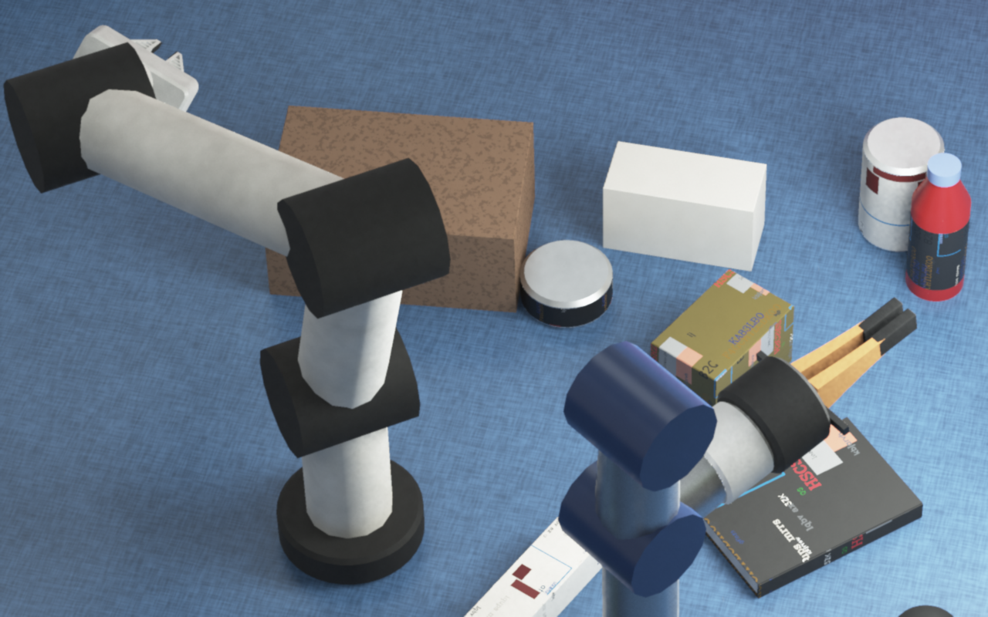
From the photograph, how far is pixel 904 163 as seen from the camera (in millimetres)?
3548

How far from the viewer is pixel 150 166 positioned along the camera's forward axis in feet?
10.23

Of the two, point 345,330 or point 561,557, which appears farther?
point 561,557

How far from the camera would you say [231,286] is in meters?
3.62

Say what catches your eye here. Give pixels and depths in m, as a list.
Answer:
- book (812,513): 3.393 m
- box (684,206): 3.570 m

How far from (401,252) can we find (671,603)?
34.2cm

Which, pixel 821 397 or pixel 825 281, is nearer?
pixel 821 397

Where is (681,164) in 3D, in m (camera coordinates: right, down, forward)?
(0.172, -0.133, 3.595)

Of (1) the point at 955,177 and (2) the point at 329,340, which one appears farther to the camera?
(1) the point at 955,177

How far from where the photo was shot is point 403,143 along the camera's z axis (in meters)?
3.60

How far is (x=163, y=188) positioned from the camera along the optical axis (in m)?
3.12

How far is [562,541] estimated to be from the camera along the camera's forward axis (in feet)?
11.01

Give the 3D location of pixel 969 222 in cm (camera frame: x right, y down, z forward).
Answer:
(43.0, -7.8, 353.1)

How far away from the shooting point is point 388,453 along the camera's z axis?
3344 mm

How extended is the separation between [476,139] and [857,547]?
535 millimetres

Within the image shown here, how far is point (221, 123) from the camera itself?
3762 mm

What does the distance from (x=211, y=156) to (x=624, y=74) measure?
79.8 cm

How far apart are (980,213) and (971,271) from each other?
7.6 centimetres
